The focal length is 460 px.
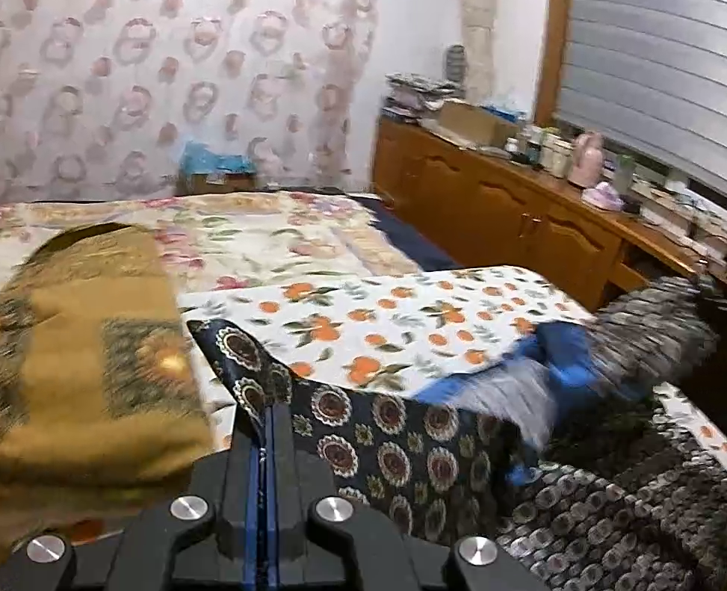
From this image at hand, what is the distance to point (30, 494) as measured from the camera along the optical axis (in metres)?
0.183

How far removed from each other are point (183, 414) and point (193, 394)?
20 millimetres

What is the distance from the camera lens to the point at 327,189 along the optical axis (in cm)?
234.9

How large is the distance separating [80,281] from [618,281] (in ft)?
4.898

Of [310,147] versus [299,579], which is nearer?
[299,579]

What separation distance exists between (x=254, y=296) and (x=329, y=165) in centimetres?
196.6

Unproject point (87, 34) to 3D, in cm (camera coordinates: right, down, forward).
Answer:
(-107.9, -112.0, 144.7)

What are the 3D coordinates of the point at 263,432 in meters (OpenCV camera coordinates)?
(-0.022, 0.032, 0.101)

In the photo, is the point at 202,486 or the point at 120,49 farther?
the point at 120,49

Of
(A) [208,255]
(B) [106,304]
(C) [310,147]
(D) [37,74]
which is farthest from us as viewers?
(C) [310,147]

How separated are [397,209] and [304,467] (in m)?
2.332

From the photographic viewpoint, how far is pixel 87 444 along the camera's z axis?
8.07 inches

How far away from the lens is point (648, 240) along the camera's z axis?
1.276 m

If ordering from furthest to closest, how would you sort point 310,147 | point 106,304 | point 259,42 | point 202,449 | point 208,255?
1. point 310,147
2. point 259,42
3. point 208,255
4. point 106,304
5. point 202,449

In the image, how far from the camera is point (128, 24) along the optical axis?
4.989ft

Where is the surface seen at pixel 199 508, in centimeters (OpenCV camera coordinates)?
(-2.7, 3.8, 7.1)

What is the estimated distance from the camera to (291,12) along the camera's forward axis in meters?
1.849

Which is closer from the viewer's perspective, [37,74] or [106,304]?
[106,304]

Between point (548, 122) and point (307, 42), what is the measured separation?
1.200m

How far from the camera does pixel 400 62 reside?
2258 millimetres

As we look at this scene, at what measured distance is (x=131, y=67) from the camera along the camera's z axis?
1621mm

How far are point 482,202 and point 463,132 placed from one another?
0.360 meters

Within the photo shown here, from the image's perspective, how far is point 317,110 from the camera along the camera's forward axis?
7.036 ft
